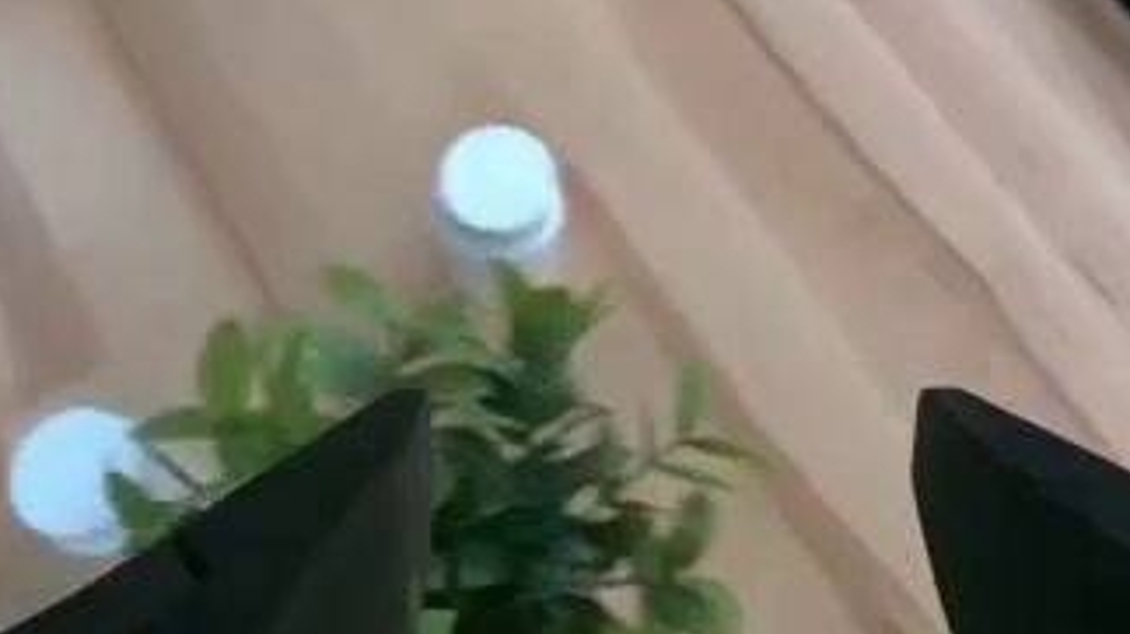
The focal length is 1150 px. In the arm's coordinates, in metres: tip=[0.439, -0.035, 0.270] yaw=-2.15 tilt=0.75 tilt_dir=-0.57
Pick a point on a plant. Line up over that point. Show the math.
Plant: at (571, 600)
Going straight down, the gripper lands at: (637, 628)
Error right in the picture ≈ -0.016 m
Error up in the picture ≈ 0.005 m
Picture right, in the arm's axes = (cos(yaw), sin(yaw)) = (cos(-2.15), sin(-2.15)) = (-0.547, -0.837)
Picture up, in the arm's axes = (-sin(yaw), cos(yaw)) = (0.837, -0.547)
Move = error right · picture right + error up · picture up = -0.016 · (-0.547, -0.837) + 0.005 · (0.837, -0.547) = (0.013, 0.011) m
Goal = tip + move = (0.439, -0.035) + (0.013, 0.011) = (0.452, -0.024) m
Distance to move = √(0.013² + 0.011²) = 0.017 m
Lined up to begin with (within 0.02 m)? 0.017 < 0.02, so yes
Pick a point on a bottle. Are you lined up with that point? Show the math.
Bottle: at (502, 204)
Going straight down, the gripper lands at: (637, 628)
Error right in the picture ≈ -0.040 m
Error up in the picture ≈ 0.123 m
Picture right, in the arm's axes = (cos(yaw), sin(yaw)) = (cos(-2.15), sin(-2.15)) = (-0.547, -0.837)
Picture up, in the arm's axes = (-sin(yaw), cos(yaw)) = (0.837, -0.547)
Move = error right · picture right + error up · picture up = -0.040 · (-0.547, -0.837) + 0.123 · (0.837, -0.547) = (0.125, -0.034) m
Goal = tip + move = (0.439, -0.035) + (0.125, -0.034) = (0.564, -0.069) m
Distance to move = √(0.125² + (-0.034)²) = 0.130 m
Lined up (within 0.02 m)? 0.130 ≥ 0.02, so no
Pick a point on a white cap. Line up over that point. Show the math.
White cap: at (75, 450)
Going straight down, the gripper lands at: (637, 628)
Error right in the picture ≈ -0.154 m
Error up in the picture ≈ 0.047 m
Picture right, in the arm's axes = (cos(yaw), sin(yaw)) = (cos(-2.15), sin(-2.15)) = (-0.547, -0.837)
Picture up, in the arm's axes = (-sin(yaw), cos(yaw)) = (0.837, -0.547)
Move = error right · picture right + error up · picture up = -0.154 · (-0.547, -0.837) + 0.047 · (0.837, -0.547) = (0.124, 0.103) m
Goal = tip + move = (0.439, -0.035) + (0.124, 0.103) = (0.563, 0.068) m
Distance to move = √(0.124² + 0.103²) = 0.161 m
Lined up to begin with (within 0.02 m)? 0.161 ≥ 0.02, so no
